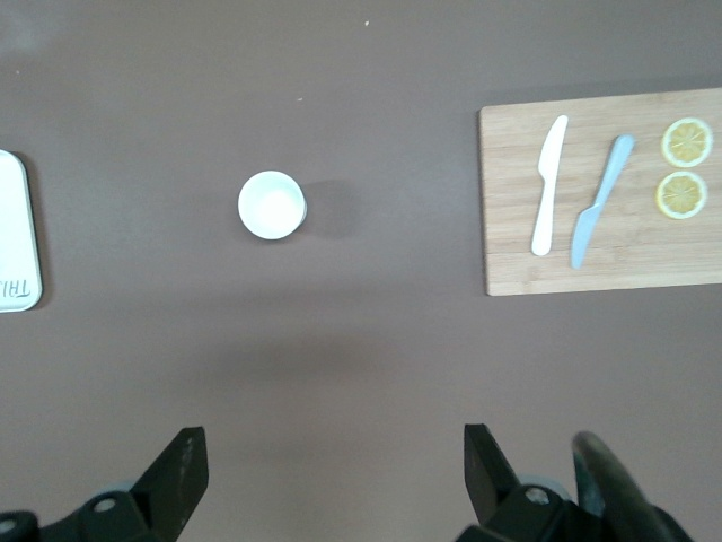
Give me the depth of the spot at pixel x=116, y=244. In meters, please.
It's about 0.595 m away.

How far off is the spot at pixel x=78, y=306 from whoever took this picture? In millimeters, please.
That's 606 mm.

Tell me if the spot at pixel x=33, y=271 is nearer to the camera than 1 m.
Yes

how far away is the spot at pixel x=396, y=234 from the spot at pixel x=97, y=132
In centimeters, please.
About 42.4 cm apart.

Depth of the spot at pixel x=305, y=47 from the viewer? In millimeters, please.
About 554 mm from the camera.

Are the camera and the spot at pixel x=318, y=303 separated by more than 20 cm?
Yes

